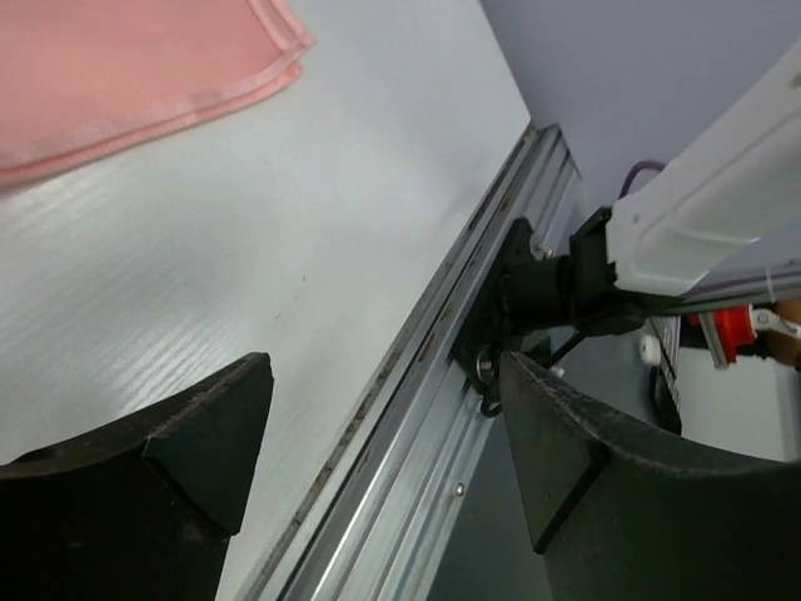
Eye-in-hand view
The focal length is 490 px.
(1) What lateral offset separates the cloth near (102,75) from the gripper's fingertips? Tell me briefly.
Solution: Approximately 12.9 cm left.
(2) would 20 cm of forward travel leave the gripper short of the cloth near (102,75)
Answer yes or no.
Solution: No
